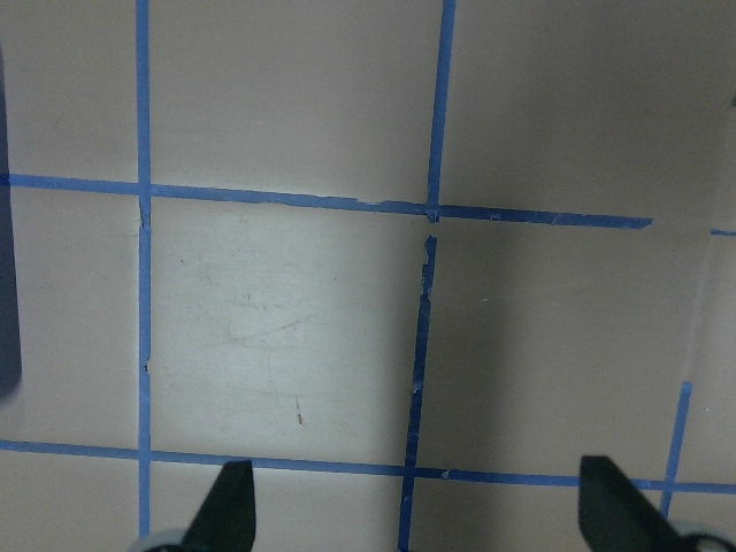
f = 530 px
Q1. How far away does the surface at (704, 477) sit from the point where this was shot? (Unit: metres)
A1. Depth: 0.494 meters.

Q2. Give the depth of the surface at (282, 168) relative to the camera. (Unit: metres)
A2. I'd estimate 0.440 meters.

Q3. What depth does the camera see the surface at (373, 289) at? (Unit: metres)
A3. 0.458 meters from the camera.

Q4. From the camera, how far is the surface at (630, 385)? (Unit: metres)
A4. That's 0.476 meters.

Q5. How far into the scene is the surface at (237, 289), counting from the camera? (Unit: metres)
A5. Maybe 0.457 meters.

